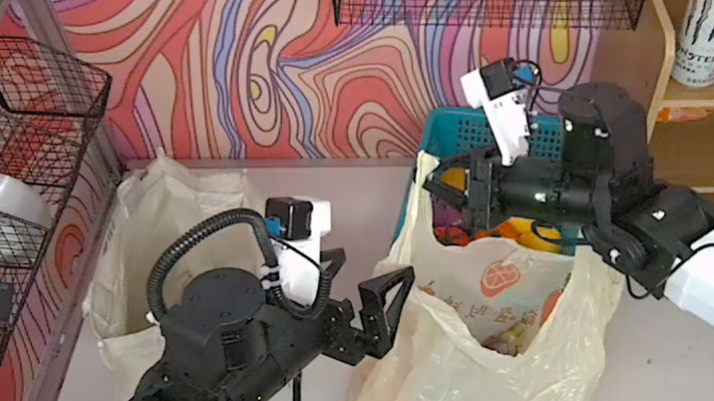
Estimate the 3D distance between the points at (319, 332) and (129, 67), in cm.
72.4
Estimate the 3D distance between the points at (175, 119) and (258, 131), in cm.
13.6
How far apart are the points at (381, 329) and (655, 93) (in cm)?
45.4
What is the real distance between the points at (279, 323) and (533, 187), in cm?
24.8
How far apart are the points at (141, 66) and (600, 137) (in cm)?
82.2
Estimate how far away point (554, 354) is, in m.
0.809
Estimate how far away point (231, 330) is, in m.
0.501
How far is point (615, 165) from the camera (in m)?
0.576
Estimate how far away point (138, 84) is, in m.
1.153
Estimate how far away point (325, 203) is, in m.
0.605
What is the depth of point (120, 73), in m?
1.133
